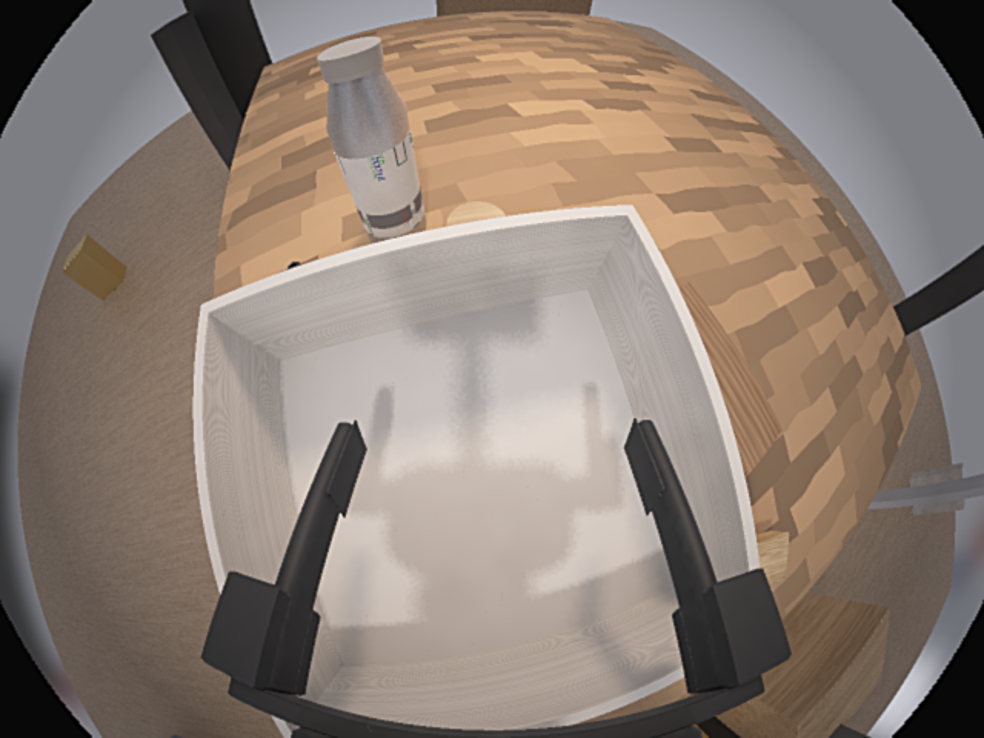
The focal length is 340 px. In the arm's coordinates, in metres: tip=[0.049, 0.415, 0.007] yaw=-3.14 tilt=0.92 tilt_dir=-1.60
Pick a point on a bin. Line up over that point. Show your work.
Bin: pixel (472, 463)
Going straight down, the gripper lands at: (490, 448)
Error right in the image ≈ -0.010 m
Error up in the image ≈ -0.008 m
Image right, in the arm's axes = (cos(yaw), sin(yaw)) = (cos(-3.14), sin(-3.14)) = (-1.000, -0.002)
Image up, in the arm's axes = (-sin(yaw), cos(yaw)) = (0.002, -1.000)
Move = error right × image right + error up × image up = -0.010 × (-1.000, -0.002) + (-0.008) × (0.002, -1.000) = (0.010, 0.008) m
New position = tip + move = (0.049, 0.415) + (0.010, 0.008) = (0.059, 0.423) m
Distance to move = √(0.010² + 0.008²) = 0.013 m
Lined up before the move (within 0.02 m)? 0.013 < 0.02, so yes
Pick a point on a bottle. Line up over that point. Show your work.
Bottle: pixel (372, 139)
Going straight down, the gripper lands at: (490, 448)
Error right in the image ≈ -0.060 m
Error up in the image ≈ 0.132 m
Image right, in the arm's axes = (cos(yaw), sin(yaw)) = (cos(-3.14), sin(-3.14)) = (-1.000, -0.002)
Image up, in the arm's axes = (-sin(yaw), cos(yaw)) = (0.002, -1.000)
Move = error right × image right + error up × image up = -0.060 × (-1.000, -0.002) + 0.132 × (0.002, -1.000) = (0.060, -0.132) m
New position = tip + move = (0.049, 0.415) + (0.060, -0.132) = (0.109, 0.283) m
Distance to move = √(0.060² + (-0.132)²) = 0.145 m
Lined up before the move (within 0.02 m)? 0.145 ≥ 0.02, so no
